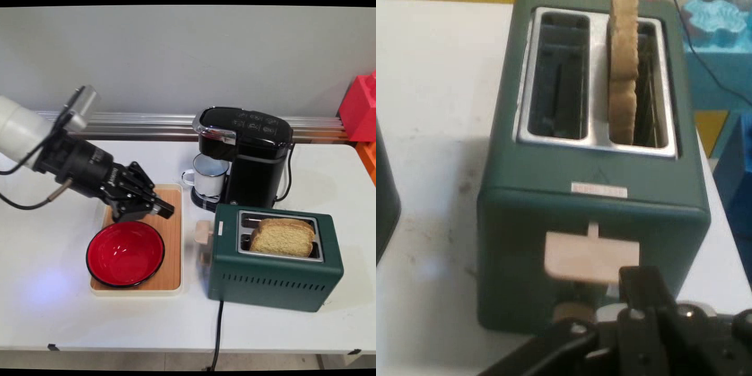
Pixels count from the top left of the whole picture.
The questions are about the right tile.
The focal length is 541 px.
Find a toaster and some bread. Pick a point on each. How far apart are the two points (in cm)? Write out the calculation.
Toaster: pixel (526, 209), depth ≈ 28.6 cm
Bread: pixel (622, 64), depth ≈ 30.2 cm
Difference across the image ≈ 9.6 cm
Depth difference = 30.2 − 28.6 = 1.6 cm
Total distance = √(difference across the image² + depth difference²) = √(9.6² + 1.6²) = 9.7 cm
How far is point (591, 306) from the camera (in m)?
0.352
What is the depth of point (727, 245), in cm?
47.1
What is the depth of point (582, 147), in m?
0.307
